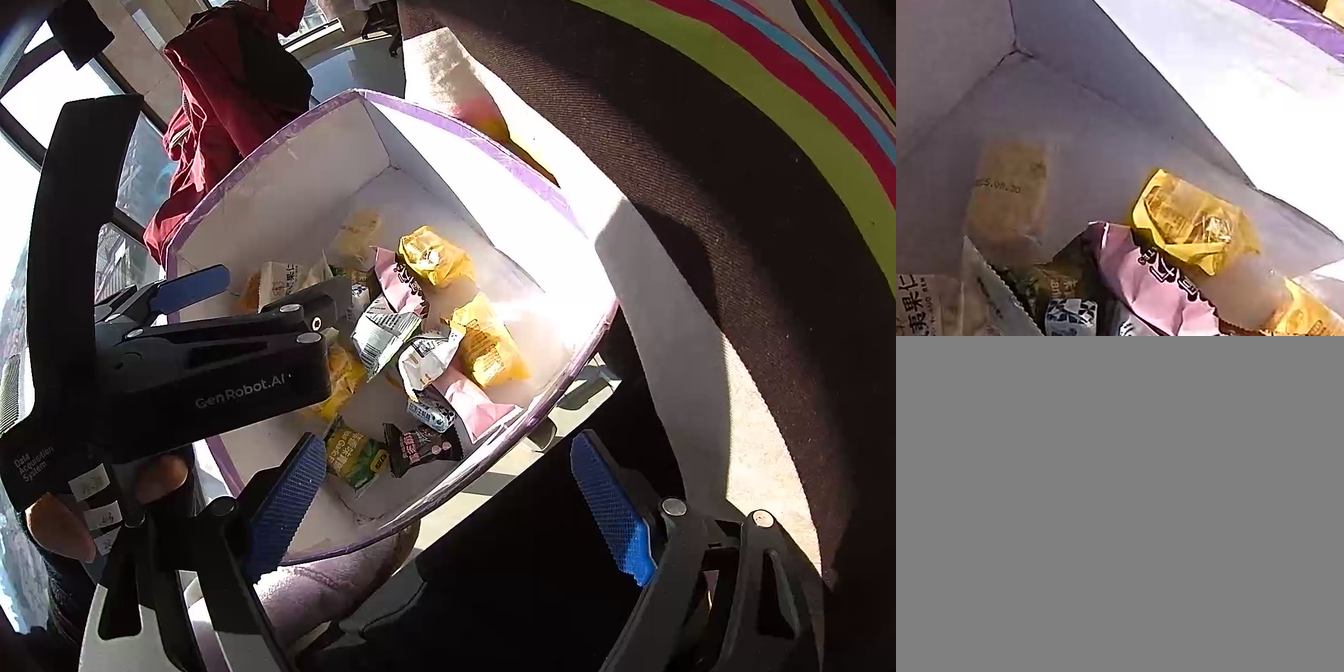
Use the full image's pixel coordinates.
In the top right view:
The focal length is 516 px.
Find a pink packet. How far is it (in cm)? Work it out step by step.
Location: (1158, 285)
Edges: (1127, 309), (1171, 264)
Size in the image = sqrt((1171 - 1127)**2 + (309 - 264)**2) = 63 px
Actual size ~ 2.8 cm
Depth = focal length * actual size / size in the image = 516 * 2.8 / 63 = 22.9 cm
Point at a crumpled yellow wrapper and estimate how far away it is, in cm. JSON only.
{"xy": [1192, 223], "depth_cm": 22.8}
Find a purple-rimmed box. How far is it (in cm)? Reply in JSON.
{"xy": [1283, 10], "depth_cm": 19.1}
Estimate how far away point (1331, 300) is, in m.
0.248
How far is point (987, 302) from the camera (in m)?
0.212
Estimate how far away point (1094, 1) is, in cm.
24.3
